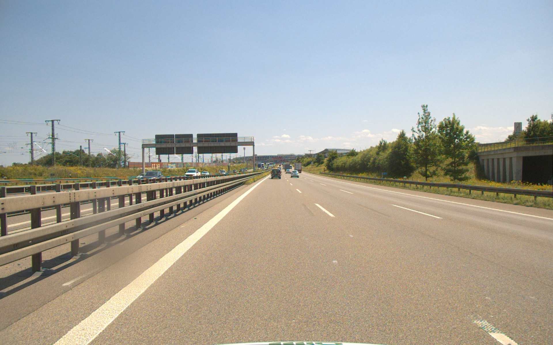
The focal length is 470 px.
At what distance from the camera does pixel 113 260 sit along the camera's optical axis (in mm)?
7911

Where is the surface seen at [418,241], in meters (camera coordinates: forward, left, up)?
(10.46, -3.10, -1.54)

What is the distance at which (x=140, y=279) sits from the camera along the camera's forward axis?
6544 mm

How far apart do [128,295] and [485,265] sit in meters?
5.66

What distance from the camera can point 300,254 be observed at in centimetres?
867

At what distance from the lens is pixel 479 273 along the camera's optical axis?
7.16 meters

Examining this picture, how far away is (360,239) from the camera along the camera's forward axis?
1063 cm

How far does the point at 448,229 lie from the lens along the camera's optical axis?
41.3ft

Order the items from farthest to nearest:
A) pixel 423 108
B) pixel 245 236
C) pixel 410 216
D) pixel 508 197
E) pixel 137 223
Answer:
pixel 423 108 > pixel 508 197 > pixel 410 216 > pixel 137 223 > pixel 245 236

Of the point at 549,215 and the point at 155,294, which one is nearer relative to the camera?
the point at 155,294

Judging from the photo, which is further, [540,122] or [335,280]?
[540,122]

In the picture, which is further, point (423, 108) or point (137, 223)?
point (423, 108)

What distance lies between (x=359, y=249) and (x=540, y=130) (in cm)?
6549

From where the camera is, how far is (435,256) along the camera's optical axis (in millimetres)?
8549

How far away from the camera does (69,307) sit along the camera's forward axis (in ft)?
17.1

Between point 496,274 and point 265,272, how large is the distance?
3.52 meters

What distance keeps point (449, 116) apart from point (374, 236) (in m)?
45.0

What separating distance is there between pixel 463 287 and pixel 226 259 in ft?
12.6

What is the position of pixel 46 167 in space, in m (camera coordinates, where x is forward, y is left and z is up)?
(66.77, 33.71, 0.35)

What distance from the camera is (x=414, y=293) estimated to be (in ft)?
19.2

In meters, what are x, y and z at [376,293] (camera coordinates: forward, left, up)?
(5.86, -1.20, -1.49)

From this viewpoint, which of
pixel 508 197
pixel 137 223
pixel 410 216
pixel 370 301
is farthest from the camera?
pixel 508 197

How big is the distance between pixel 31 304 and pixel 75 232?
6.90ft
